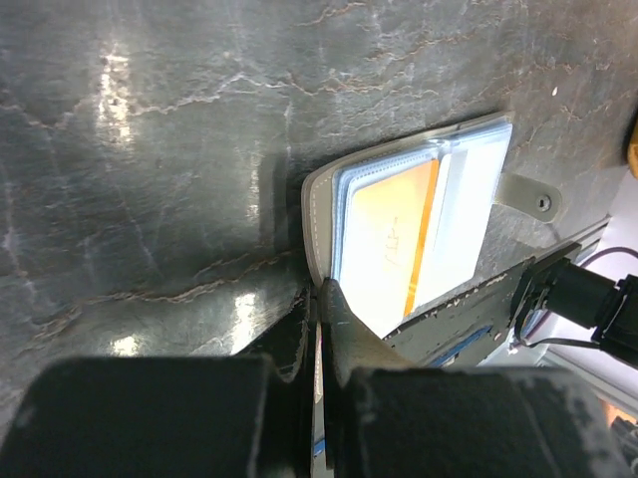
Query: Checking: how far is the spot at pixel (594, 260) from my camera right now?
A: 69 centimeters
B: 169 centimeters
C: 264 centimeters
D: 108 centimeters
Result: A
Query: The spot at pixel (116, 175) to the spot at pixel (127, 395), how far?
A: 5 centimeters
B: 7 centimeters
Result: B
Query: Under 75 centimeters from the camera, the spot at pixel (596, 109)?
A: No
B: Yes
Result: B
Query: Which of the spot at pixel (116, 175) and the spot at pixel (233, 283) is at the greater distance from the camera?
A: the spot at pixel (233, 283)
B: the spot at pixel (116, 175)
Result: A
